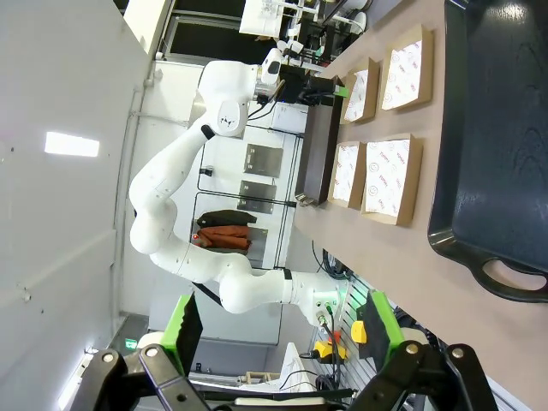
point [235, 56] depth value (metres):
4.31
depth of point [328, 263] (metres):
1.02
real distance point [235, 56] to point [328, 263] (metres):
4.24
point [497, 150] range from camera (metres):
0.29
